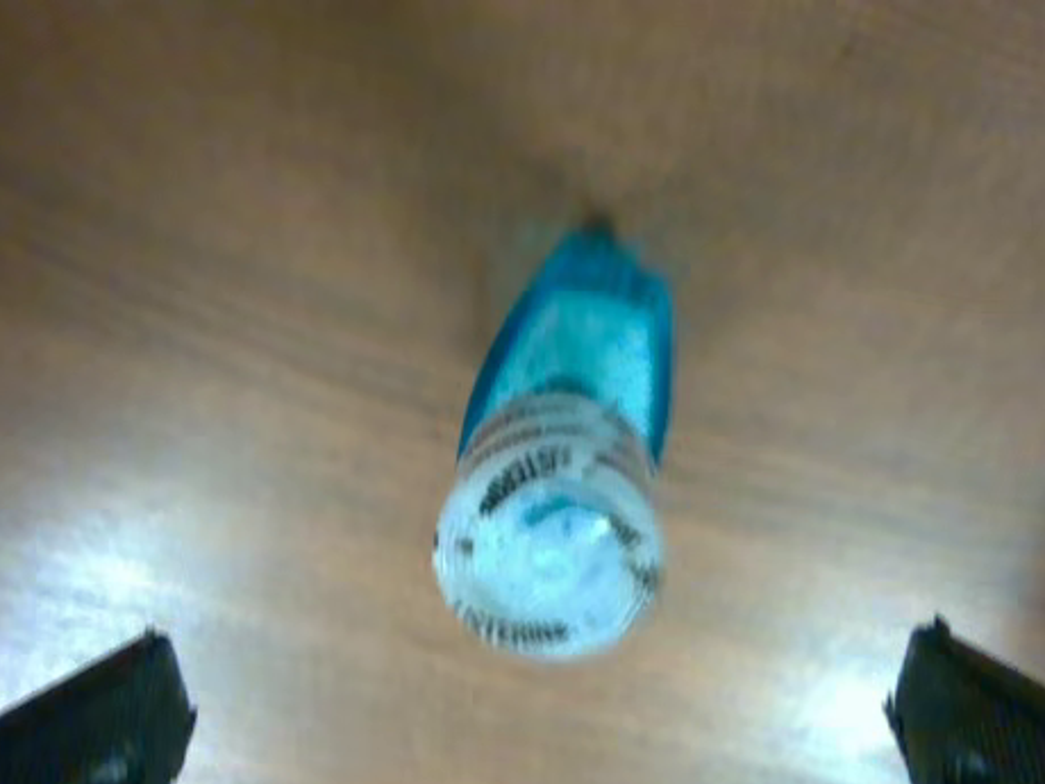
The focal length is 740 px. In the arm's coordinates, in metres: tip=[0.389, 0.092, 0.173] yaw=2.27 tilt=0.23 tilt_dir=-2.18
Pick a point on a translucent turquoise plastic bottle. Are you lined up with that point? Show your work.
Translucent turquoise plastic bottle: pixel (548, 537)
Going straight down, the gripper lands at: (544, 648)
Gap right in the picture ≈ 0.001 m
Gap up in the picture ≈ 0.017 m
Picture right, in the arm's axes = (cos(yaw), sin(yaw)) = (cos(2.27), sin(2.27)) = (-0.644, 0.765)
Picture up, in the arm's axes = (-sin(yaw), cos(yaw)) = (-0.765, -0.644)
Move = gap right × picture right + gap up × picture up = 0.001 × (-0.644, 0.765) + 0.017 × (-0.765, -0.644) = (-0.014, -0.010) m
Goal = tip + move = (0.389, 0.092) + (-0.014, -0.010) = (0.375, 0.082) m
Distance to move = √((-0.014)² + (-0.010)²) = 0.017 m
Lined up (within 0.02 m)? 0.017 < 0.02, so yes
